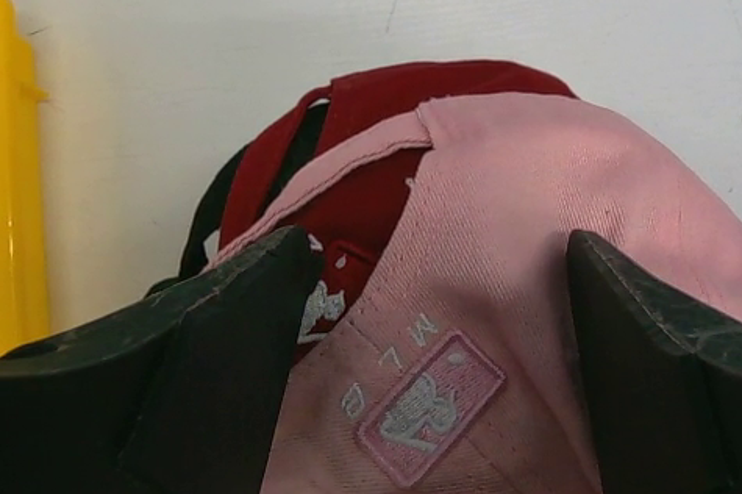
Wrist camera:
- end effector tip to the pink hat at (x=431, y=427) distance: 4 cm
